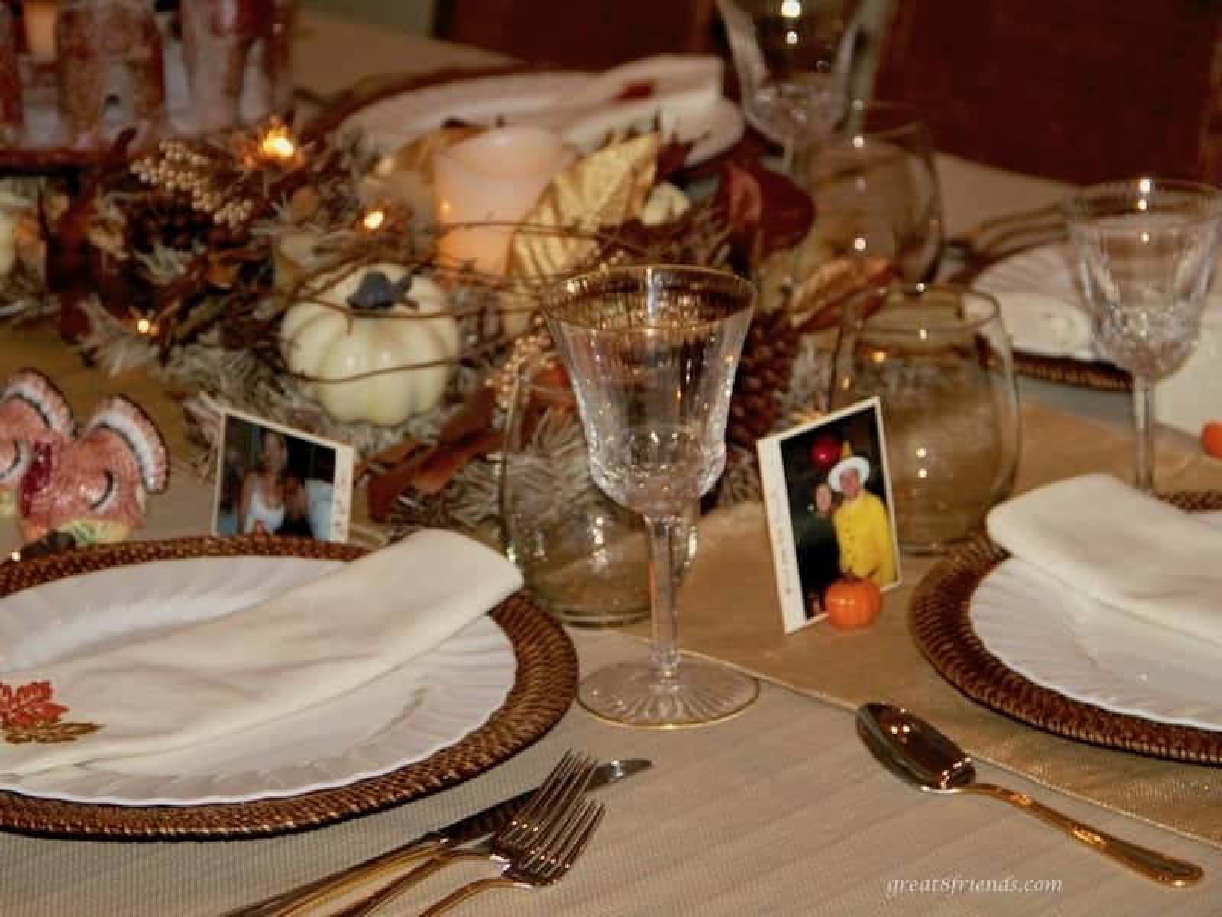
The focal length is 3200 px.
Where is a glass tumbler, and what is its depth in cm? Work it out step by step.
Location: (570, 511)
Edge pixels: (518, 367), (616, 624)
Size in pixels = √((616 − 518)² + (624 − 367)²) = 275 px
Physical size ≈ 12.1 cm
Depth = focal length × physical size ÷ size in pixels = 3200 × 12.1 ÷ 275 = 140.8 cm
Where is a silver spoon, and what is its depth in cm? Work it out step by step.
Location: (958, 775)
Edge pixels: (857, 720), (1190, 882)
Size in pixels = √((1190 − 857)² + (882 − 720)²) = 370 px
Physical size ≈ 14.6 cm
Depth = focal length × physical size ÷ size in pixels = 3200 × 14.6 ÷ 370 = 126.3 cm
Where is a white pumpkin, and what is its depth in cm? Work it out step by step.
Location: (371, 349)
Edge pixels: (280, 347), (457, 352)
Size in pixels = √((457 − 280)² + (352 − 347)²) = 177 px
Physical size ≈ 8.6 cm
Depth = focal length × physical size ÷ size in pixels = 3200 × 8.6 ÷ 177 = 155.5 cm
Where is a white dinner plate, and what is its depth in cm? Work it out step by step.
Location: (503, 109)
Edge pixels: (344, 121), (741, 115)
Size in pixels = √((741 − 344)² + (121 − 115)²) = 397 px
Physical size ≈ 25.2 cm
Depth = focal length × physical size ÷ size in pixels = 3200 × 25.2 ÷ 397 = 203.1 cm
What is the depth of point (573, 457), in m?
1.390
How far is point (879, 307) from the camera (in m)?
1.463
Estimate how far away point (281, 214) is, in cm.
160.8
